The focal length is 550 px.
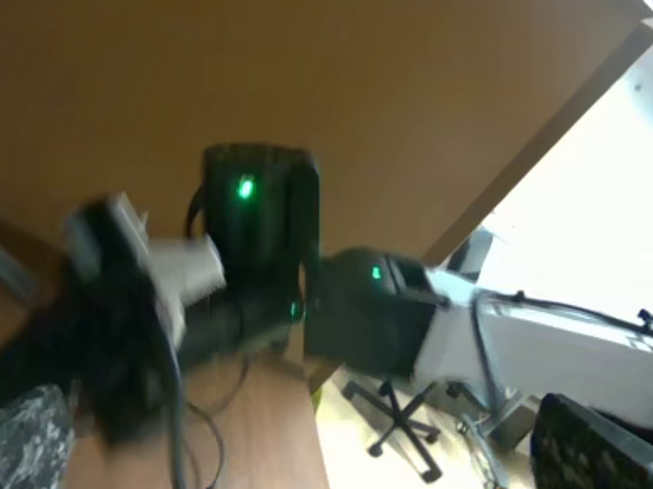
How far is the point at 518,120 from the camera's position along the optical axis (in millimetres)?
850

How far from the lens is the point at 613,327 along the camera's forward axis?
376mm

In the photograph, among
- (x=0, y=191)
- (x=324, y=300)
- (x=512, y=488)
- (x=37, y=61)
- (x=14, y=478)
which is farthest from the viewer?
(x=512, y=488)

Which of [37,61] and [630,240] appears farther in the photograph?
[630,240]

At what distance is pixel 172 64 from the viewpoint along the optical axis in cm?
72.9

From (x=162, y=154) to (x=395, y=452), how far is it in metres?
2.43

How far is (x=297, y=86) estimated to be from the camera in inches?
30.29

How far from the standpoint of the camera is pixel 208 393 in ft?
2.58

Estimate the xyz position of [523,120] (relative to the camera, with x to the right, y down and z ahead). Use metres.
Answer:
(0.306, -0.193, 0.851)

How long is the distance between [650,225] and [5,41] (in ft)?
7.54

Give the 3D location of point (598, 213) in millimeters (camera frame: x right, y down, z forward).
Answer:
(1088, -126, 2215)

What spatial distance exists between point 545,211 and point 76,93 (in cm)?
198.4

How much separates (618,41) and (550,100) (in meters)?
0.12

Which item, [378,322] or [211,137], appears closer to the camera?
[378,322]

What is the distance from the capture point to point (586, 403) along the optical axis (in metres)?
0.36

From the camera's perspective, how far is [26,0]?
0.66 meters

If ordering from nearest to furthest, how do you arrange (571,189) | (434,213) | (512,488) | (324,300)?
1. (324,300)
2. (434,213)
3. (571,189)
4. (512,488)

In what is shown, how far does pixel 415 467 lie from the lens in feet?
9.29

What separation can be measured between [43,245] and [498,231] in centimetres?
196.2

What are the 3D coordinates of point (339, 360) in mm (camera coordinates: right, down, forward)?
(8, 67, 323)

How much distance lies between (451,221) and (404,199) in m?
0.10

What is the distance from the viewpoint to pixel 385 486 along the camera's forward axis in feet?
8.30
